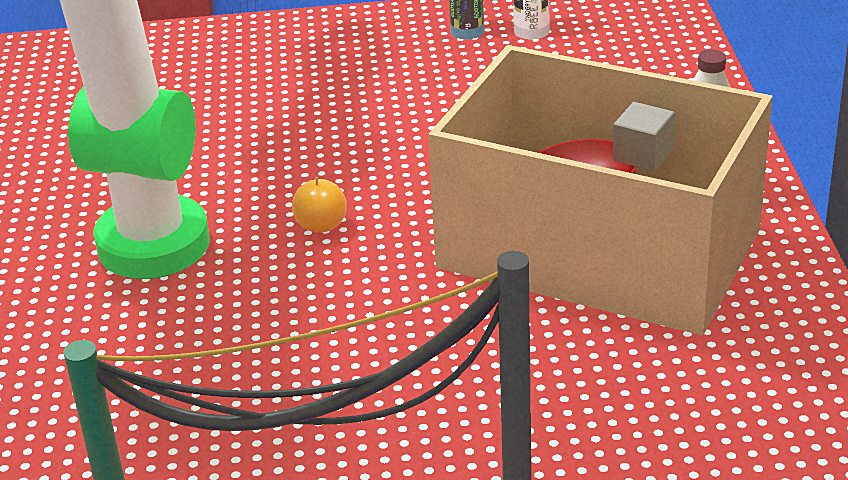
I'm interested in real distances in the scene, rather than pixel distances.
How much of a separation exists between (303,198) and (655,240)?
0.409 m

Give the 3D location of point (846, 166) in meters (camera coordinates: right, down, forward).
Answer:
(0.643, -0.112, 2.402)

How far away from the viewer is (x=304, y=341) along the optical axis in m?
1.615

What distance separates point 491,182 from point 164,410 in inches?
18.51

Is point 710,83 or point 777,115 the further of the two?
point 777,115

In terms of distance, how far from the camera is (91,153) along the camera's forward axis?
5.389 ft

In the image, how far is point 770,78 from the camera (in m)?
3.465

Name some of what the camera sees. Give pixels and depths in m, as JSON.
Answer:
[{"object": "block", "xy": [643, 136], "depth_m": 1.628}]

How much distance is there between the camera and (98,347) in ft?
5.325

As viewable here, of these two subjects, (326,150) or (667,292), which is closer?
(667,292)

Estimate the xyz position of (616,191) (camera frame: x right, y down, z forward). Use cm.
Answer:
(18.8, -4.7, 154.0)

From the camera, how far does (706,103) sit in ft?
5.466

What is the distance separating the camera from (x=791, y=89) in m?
3.423

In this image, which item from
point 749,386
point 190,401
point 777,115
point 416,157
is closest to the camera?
point 190,401

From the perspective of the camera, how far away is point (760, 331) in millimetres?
1593

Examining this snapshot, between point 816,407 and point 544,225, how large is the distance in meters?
0.323

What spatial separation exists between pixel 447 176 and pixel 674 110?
262 millimetres

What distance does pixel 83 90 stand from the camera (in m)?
1.655
